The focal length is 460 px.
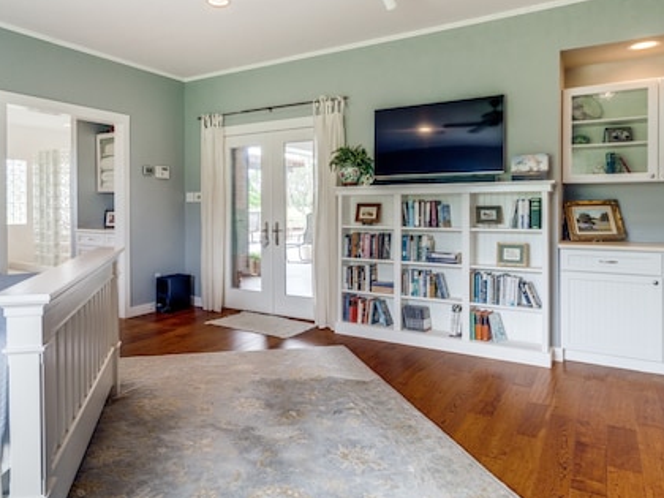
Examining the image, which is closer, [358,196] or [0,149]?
[0,149]

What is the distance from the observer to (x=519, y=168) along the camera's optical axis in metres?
3.85

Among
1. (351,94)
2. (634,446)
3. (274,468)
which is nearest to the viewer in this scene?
(274,468)

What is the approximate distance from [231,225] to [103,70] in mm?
2134

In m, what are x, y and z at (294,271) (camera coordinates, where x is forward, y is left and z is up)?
(4.98, 0.43, -0.23)

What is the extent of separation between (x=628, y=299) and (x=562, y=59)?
1.92 m

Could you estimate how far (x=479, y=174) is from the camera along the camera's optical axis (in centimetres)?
413

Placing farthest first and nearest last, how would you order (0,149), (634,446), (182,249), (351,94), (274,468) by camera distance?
1. (182,249)
2. (351,94)
3. (0,149)
4. (634,446)
5. (274,468)

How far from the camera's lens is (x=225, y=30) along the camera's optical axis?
3878 mm

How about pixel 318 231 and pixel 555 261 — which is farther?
pixel 318 231

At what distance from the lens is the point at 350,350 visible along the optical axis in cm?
401

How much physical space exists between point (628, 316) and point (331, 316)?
2345 millimetres

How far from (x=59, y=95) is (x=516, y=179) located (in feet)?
13.5

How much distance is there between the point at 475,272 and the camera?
405cm

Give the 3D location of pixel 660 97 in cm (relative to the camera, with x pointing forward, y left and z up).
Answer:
(379, -241, 115)

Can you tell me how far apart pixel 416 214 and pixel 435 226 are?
196mm

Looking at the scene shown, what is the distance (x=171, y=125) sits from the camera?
5172mm

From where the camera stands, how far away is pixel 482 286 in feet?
13.2

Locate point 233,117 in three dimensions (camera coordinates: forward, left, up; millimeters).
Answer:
(5086, 1145, 1510)

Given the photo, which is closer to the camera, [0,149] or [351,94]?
[0,149]

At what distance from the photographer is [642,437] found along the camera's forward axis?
2728 mm

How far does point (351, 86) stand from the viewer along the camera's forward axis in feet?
14.9

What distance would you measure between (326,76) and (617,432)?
12.0ft
